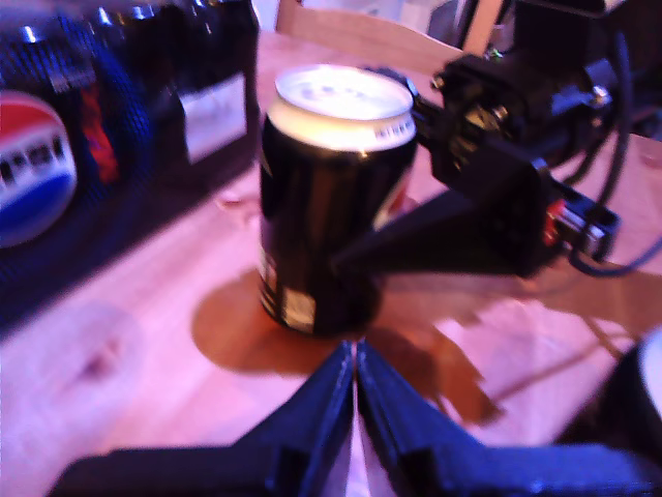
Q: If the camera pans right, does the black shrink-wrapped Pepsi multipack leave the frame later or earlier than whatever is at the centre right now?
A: earlier
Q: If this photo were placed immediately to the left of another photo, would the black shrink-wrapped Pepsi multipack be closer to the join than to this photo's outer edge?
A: no
